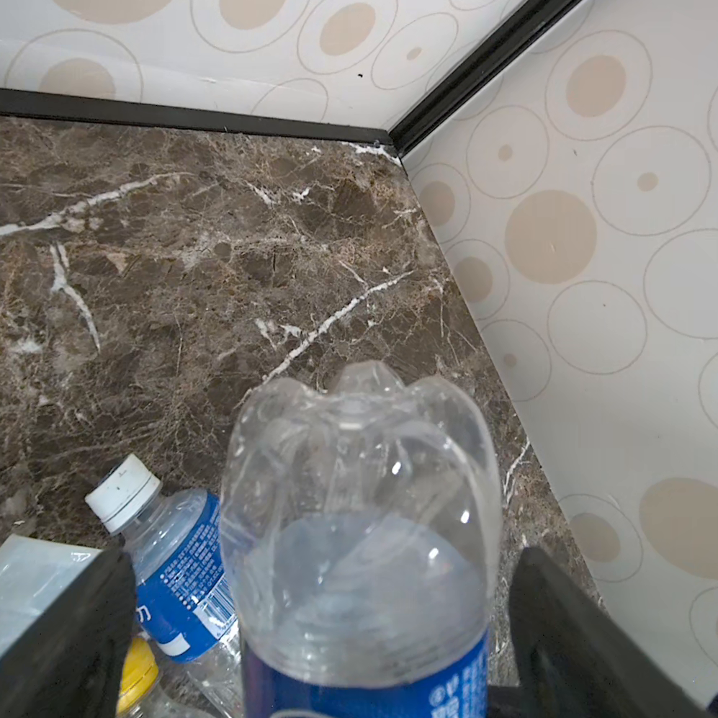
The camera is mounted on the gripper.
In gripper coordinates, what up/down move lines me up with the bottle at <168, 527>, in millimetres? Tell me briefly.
You'd move 113 mm down.

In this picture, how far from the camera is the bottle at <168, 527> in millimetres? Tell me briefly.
Its depth is about 240 mm.

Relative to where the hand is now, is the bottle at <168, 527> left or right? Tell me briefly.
Hmm, left.

